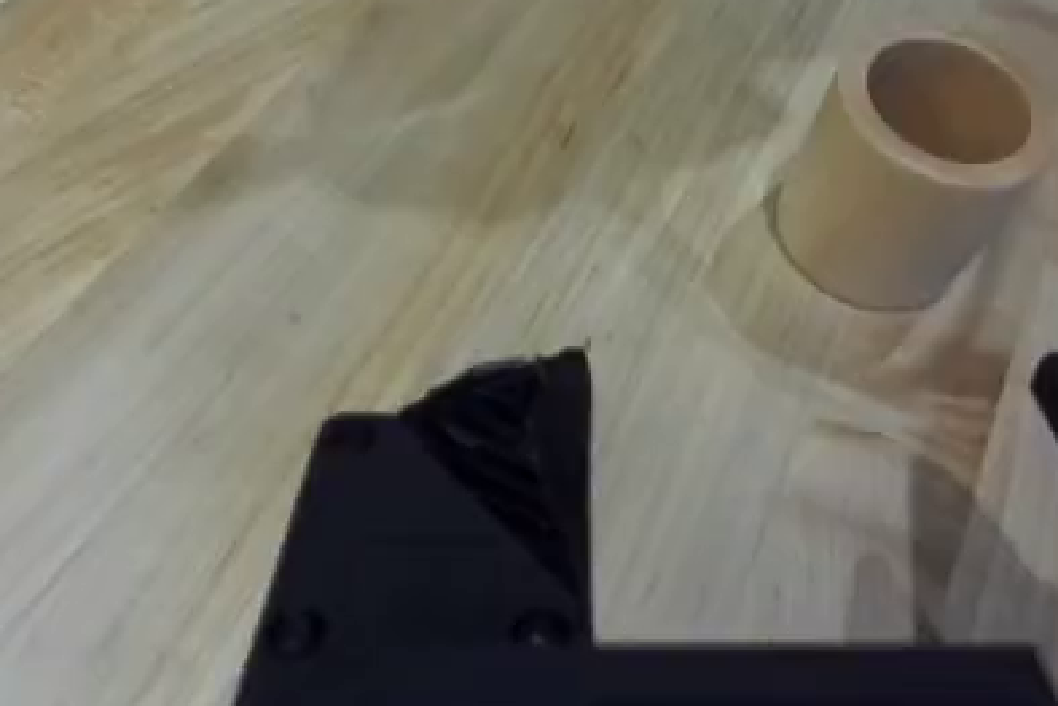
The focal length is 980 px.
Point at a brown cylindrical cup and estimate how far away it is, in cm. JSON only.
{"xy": [874, 248], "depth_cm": 26.5}
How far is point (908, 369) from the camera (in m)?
0.28
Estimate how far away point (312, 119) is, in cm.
29.6
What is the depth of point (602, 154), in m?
0.30
